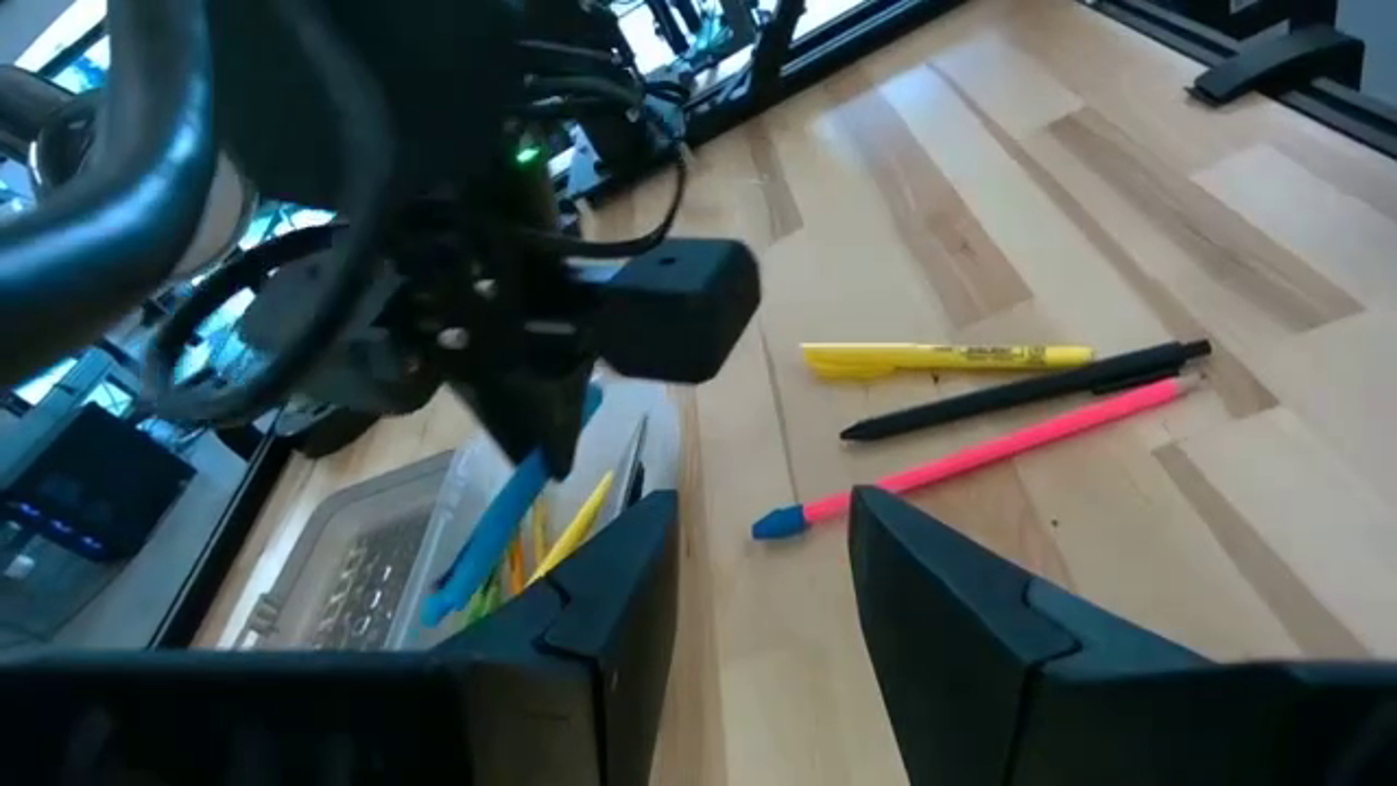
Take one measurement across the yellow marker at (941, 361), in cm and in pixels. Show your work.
True size: about 12.9 cm
Opposite edges: (806, 361), (1090, 361)
Apparent size = 1090 - 806 = 284 px
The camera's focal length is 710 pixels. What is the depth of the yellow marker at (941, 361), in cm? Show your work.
Distance = focal length * true size / apparent size = 710 * 12.9 / 284 = 32.2 cm
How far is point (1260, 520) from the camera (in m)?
0.220
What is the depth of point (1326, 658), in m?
0.193
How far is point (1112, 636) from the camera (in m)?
0.062
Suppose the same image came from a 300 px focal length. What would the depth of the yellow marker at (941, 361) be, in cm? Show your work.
Distance = focal length * true size / apparent size = 300 * 12.9 / 284 = 13.6 cm
